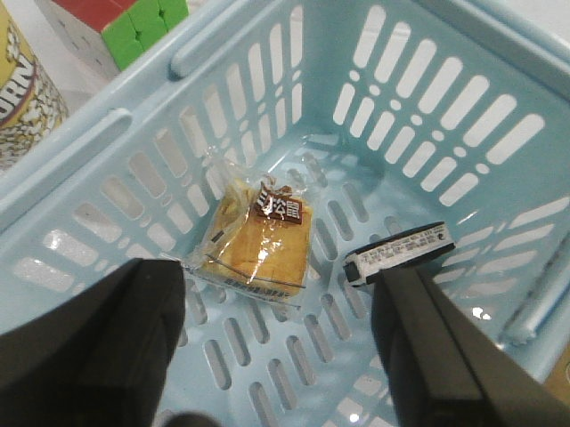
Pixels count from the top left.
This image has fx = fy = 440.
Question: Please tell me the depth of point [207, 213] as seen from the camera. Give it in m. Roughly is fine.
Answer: Roughly 0.36m.

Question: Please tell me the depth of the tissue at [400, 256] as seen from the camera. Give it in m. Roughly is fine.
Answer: Roughly 0.32m.

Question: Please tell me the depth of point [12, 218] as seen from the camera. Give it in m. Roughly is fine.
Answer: Roughly 0.20m.

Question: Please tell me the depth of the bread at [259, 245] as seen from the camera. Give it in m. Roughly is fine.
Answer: Roughly 0.31m.

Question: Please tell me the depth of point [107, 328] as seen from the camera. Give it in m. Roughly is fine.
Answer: Roughly 0.09m.

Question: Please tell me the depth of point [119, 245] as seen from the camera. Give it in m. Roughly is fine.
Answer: Roughly 0.28m.

